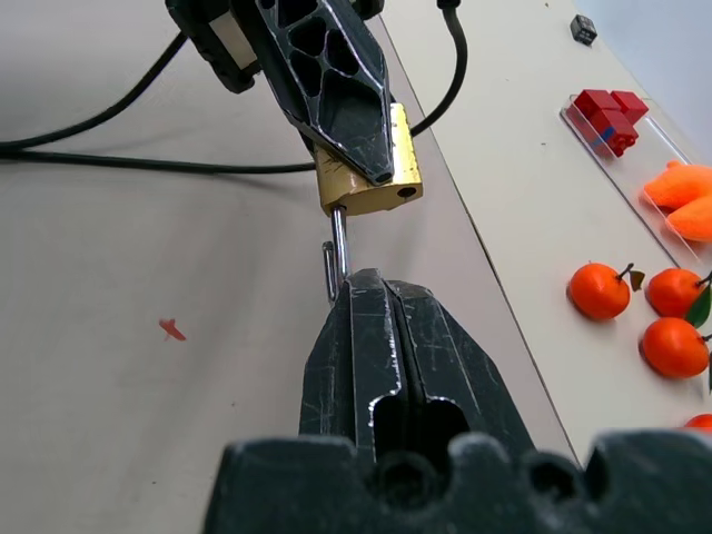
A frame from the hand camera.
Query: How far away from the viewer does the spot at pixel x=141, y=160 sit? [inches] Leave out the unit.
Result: 10.5
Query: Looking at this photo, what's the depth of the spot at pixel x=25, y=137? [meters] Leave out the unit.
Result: 0.249
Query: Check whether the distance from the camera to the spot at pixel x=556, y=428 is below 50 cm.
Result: Yes.
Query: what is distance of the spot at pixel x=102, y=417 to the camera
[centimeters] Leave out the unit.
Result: 18.9
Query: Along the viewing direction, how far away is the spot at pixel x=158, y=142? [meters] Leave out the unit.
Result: 0.282
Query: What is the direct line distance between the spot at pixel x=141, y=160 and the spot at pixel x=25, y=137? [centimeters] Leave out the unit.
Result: 6.3
